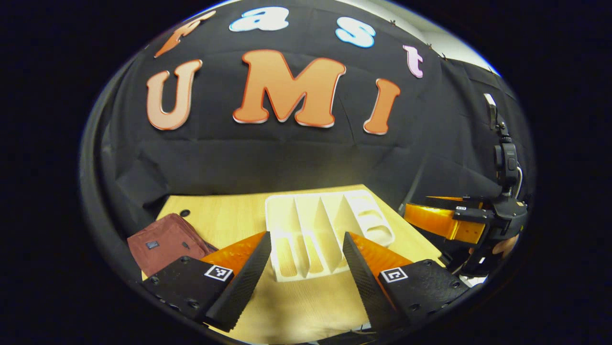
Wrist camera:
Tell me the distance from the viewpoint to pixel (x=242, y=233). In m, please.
About 0.468 metres.
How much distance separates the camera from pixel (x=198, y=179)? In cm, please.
That's 57.2 centimetres.
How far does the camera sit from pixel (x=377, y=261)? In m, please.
Roughly 0.083 metres.
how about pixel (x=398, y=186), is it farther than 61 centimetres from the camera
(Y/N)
Y
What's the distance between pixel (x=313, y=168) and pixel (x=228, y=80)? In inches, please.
Close to 20.7 inches.
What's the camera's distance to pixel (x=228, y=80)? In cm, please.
About 35.7 centimetres from the camera.
